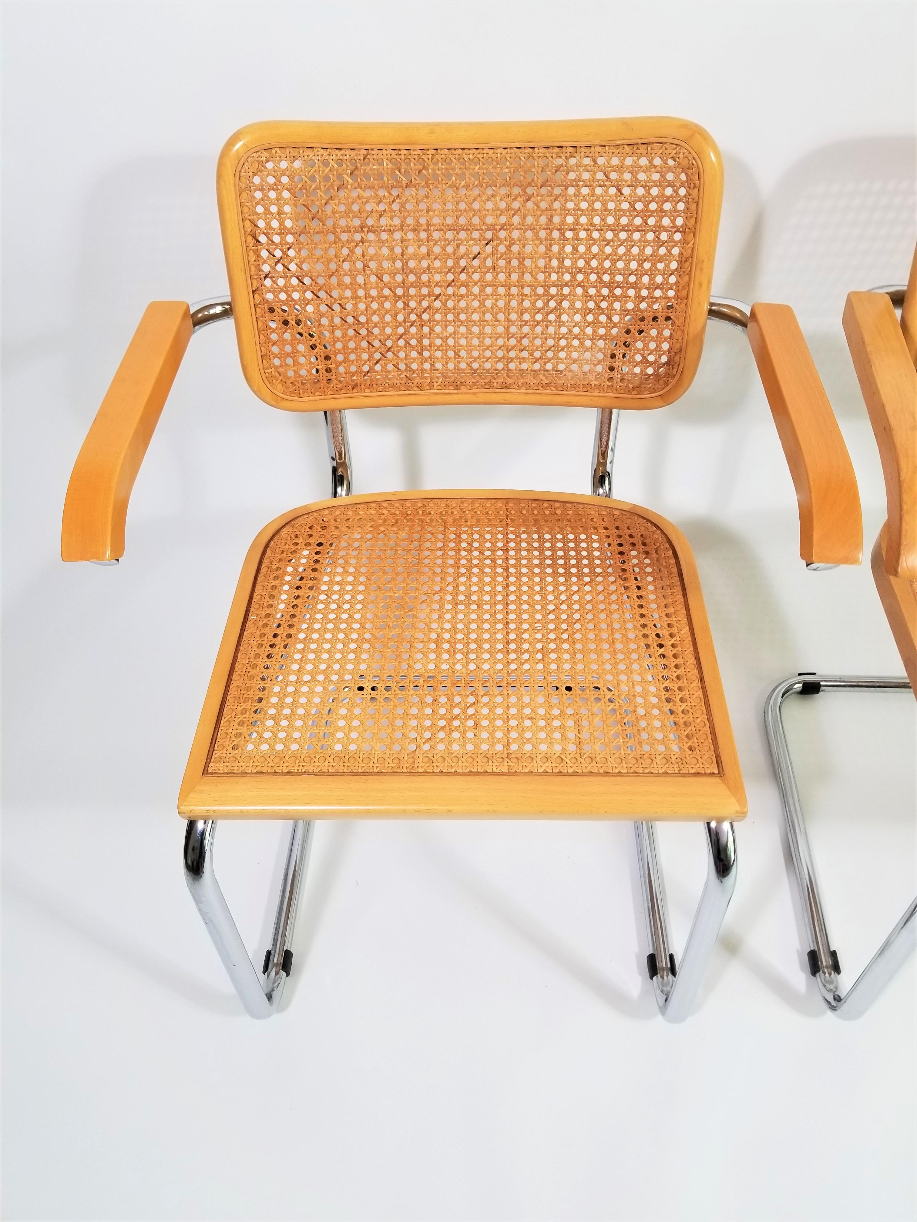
So how long's the chair backrest at 471,262? Give it in millimetres. A rough figure will do. Answer: 460 mm
